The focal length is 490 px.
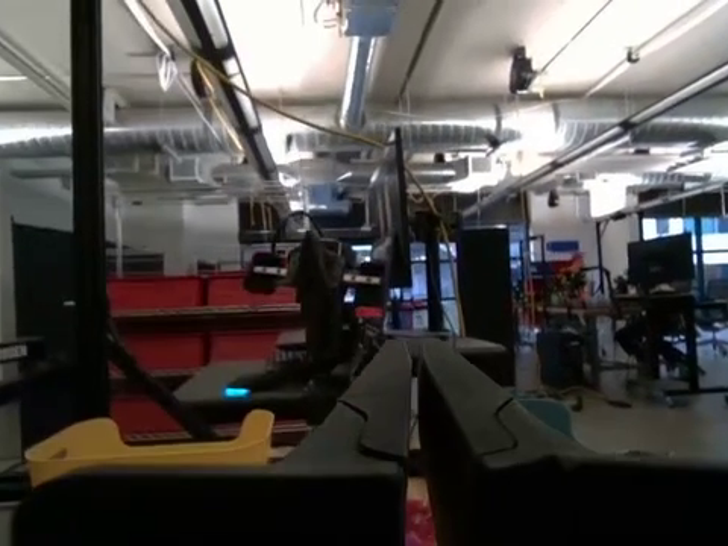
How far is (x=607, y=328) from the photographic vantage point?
5284 mm

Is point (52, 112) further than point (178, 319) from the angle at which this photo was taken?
Yes

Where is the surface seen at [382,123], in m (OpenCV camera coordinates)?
(0.178, -1.450, 4.813)

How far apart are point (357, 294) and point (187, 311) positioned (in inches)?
87.36

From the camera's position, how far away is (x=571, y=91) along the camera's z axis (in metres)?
4.734

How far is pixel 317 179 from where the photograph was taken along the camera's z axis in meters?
5.595

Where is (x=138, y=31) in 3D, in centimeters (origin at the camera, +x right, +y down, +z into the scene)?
(-166.2, -178.1, 358.7)

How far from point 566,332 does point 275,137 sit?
3593 millimetres

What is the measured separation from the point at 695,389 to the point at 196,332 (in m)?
4.243

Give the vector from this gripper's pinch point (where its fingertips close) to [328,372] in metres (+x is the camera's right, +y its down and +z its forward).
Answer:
(-0.064, 0.134, 0.652)

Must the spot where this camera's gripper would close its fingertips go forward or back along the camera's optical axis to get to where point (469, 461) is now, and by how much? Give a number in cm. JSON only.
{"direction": "back", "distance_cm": 4.4}

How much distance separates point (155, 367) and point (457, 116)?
3614mm

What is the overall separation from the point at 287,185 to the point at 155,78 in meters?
1.796

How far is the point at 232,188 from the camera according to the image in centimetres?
532.9

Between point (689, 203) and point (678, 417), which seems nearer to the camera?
point (678, 417)

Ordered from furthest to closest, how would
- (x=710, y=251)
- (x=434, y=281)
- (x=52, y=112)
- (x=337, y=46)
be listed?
(x=710, y=251), (x=52, y=112), (x=337, y=46), (x=434, y=281)

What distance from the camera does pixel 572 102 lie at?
15.571 feet

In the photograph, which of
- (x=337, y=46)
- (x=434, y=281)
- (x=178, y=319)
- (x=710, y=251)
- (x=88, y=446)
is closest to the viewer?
(x=88, y=446)

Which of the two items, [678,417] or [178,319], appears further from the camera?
[678,417]

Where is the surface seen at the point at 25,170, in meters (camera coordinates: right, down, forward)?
(-3.311, -0.999, 4.712)

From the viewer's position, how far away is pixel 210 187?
530.4 centimetres

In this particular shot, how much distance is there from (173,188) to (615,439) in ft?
15.347

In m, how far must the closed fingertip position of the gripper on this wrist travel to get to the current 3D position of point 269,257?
0.583

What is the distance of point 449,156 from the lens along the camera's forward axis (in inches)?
226.70

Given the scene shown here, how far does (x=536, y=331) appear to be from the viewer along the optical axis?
18.361 feet

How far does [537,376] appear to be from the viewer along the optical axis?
5299 mm

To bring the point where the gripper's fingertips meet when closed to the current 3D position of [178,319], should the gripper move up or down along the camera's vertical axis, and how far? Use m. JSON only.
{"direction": "down", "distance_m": 0.232}
